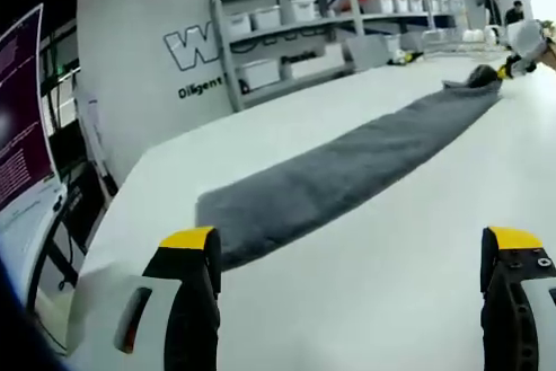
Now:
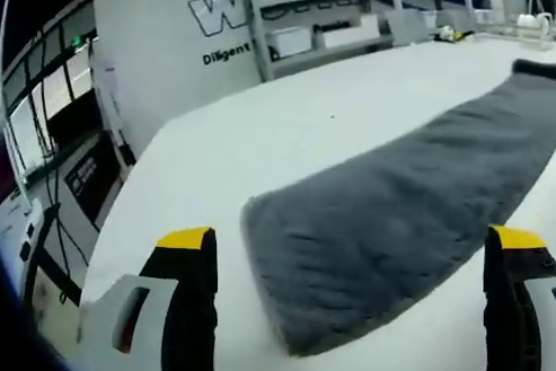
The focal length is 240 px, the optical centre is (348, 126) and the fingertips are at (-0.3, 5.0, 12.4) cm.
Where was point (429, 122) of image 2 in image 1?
[341, 135]
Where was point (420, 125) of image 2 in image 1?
[333, 138]
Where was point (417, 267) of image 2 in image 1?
[291, 235]
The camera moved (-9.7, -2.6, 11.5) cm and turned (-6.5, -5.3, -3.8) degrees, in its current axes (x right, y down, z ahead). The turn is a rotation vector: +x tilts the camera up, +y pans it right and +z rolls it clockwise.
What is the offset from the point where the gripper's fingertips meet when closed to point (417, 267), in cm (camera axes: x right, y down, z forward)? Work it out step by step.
Same point in image 1: (291, 235)
Lens distortion: too large to triangulate
Estimated depth: about 14.5 cm
Right of the camera: about 4.9 cm
Down from the camera: about 10.1 cm
Offset = (right, down, depth) - fingertips = (4.9, 10.1, 14.5) - (-0.3, 5.0, 12.4) = (5.2, 5.1, 2.1) cm
Would the fingertips close on that exact spot? no
